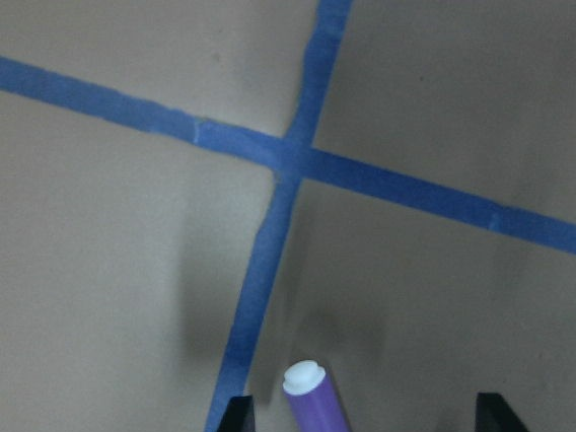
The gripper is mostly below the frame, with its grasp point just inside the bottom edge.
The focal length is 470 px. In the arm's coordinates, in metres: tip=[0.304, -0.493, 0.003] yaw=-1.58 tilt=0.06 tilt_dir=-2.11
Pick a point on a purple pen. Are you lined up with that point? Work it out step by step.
Purple pen: pixel (326, 430)
Where the gripper would land: (359, 397)
Gap right in the picture: about -0.013 m
Gap up in the picture: about -0.007 m
Picture right, in the arm's axes = (cos(yaw), sin(yaw)) = (cos(-1.58), sin(-1.58)) = (-0.009, -1.000)
Picture up, in the arm's axes = (-sin(yaw), cos(yaw)) = (1.000, -0.009)
Move = gap right * picture right + gap up * picture up = -0.013 * (-0.009, -1.000) + (-0.007) * (1.000, -0.009) = (-0.007, 0.013) m
New position = tip + move = (0.304, -0.493) + (-0.007, 0.013) = (0.297, -0.480) m
Length of the move = sqrt((-0.007)^2 + 0.013^2) = 0.015 m
Lined up (within 0.02 m)? 0.015 < 0.02, so yes
